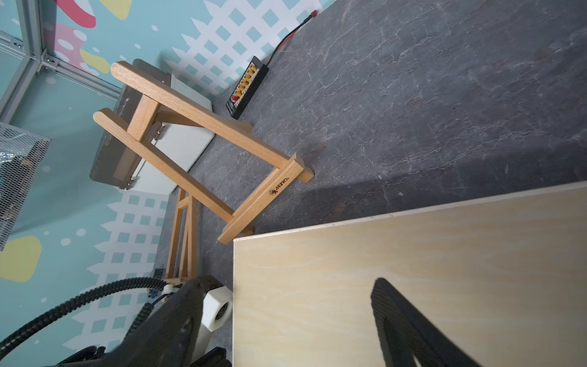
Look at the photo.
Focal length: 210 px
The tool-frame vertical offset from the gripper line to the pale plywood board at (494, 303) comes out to 5 cm down.
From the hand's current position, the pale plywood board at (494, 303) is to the right.
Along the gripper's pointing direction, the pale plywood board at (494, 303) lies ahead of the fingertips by 3 cm.
